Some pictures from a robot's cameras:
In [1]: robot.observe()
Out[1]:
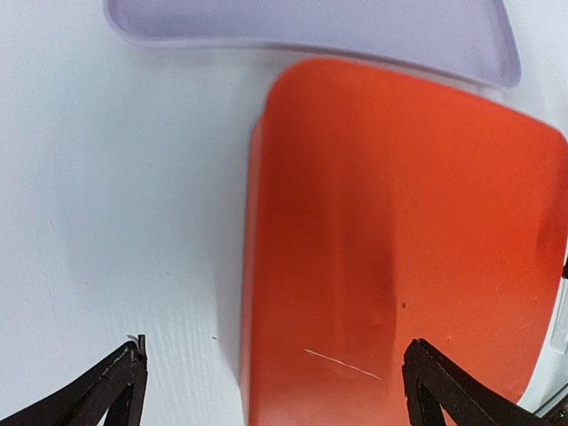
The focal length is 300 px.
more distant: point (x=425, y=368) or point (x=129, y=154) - Point (x=129, y=154)
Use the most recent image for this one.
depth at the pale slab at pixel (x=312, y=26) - 0.153 m
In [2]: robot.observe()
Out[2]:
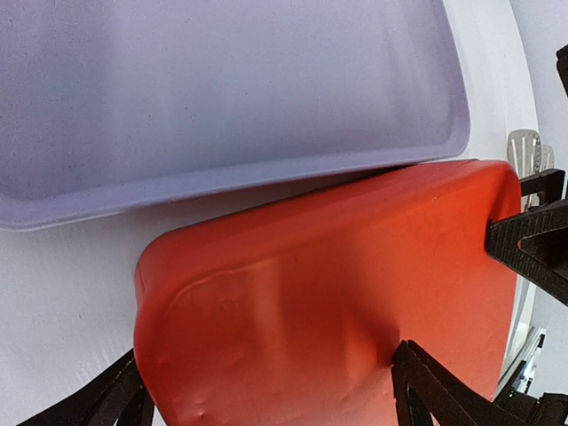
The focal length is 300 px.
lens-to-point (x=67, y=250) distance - 0.096 m
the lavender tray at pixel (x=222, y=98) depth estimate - 0.119 m
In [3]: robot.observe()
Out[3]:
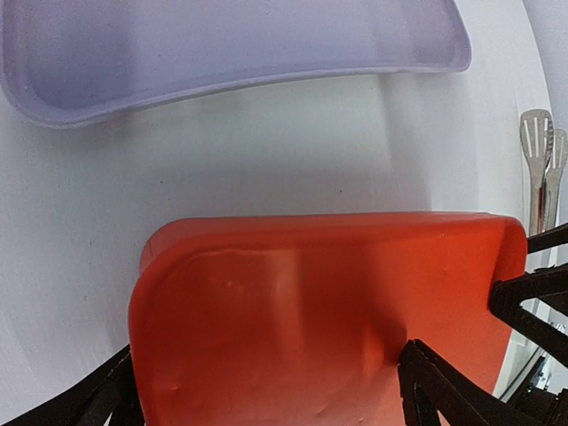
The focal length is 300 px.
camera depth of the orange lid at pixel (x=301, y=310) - 0.074 m
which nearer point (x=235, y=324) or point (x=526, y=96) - Point (x=235, y=324)
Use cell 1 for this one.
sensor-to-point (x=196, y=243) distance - 0.150 m
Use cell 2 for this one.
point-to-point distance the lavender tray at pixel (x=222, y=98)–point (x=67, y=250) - 0.088 m
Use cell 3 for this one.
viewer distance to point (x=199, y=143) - 0.124 m
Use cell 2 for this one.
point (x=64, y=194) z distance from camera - 0.093 m
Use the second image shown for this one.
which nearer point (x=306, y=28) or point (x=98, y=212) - Point (x=98, y=212)
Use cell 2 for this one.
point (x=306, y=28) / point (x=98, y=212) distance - 0.130 m
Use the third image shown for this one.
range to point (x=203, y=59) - 0.119 m
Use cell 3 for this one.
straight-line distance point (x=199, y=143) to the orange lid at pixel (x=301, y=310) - 0.083 m
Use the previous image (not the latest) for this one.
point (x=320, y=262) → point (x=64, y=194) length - 0.093 m
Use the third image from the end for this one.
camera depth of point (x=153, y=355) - 0.148 m
